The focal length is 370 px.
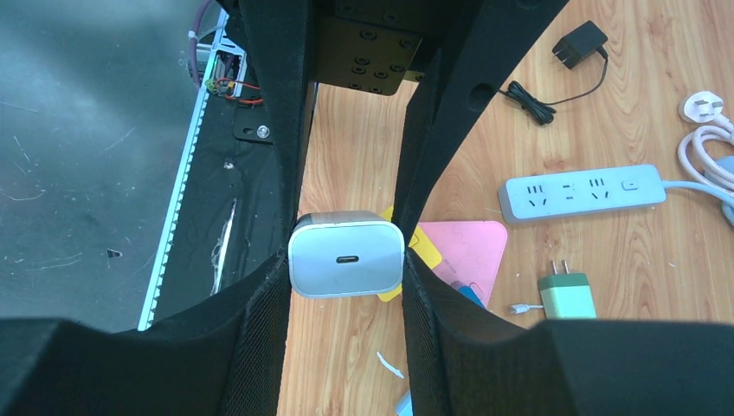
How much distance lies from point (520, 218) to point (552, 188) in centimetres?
5.1

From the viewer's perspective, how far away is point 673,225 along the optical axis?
16.30 inches

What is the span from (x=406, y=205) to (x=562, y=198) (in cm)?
30.6

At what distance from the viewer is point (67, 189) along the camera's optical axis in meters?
0.381

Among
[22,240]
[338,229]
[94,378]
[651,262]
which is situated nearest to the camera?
[94,378]

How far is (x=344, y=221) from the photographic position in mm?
141

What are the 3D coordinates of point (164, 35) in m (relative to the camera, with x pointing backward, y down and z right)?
(-0.439, -0.203, -0.236)

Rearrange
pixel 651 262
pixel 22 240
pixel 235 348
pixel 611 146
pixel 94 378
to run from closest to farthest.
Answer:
1. pixel 94 378
2. pixel 235 348
3. pixel 22 240
4. pixel 651 262
5. pixel 611 146

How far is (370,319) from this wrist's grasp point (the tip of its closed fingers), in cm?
23.7

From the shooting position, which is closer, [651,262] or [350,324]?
[350,324]

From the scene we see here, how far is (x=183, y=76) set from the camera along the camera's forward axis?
0.426m

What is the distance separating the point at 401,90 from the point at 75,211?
0.372 metres

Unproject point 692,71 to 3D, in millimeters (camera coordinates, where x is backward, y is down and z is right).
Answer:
(-474, -172, 423)

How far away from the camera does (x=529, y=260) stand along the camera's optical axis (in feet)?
1.289

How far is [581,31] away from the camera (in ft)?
1.472

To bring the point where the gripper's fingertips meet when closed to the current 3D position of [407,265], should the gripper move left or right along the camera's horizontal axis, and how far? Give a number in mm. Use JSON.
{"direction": "right", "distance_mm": 20}

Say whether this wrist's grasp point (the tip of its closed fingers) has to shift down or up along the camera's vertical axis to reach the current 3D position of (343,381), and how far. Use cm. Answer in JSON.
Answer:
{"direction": "down", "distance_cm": 14.6}

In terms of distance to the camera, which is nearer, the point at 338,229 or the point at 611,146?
the point at 338,229

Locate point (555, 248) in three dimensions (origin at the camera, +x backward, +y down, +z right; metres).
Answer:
(-0.399, 0.046, 0.206)

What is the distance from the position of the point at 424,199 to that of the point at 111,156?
0.389m

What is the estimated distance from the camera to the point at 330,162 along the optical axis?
1.344ft

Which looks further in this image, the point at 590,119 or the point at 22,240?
the point at 590,119

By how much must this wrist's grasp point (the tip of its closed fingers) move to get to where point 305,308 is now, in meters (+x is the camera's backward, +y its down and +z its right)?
(-0.217, 0.081, -0.051)

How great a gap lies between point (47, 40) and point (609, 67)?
681 millimetres

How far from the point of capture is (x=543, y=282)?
0.374m

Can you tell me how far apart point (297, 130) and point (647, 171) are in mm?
429

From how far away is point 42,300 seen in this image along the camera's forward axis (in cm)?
35.0
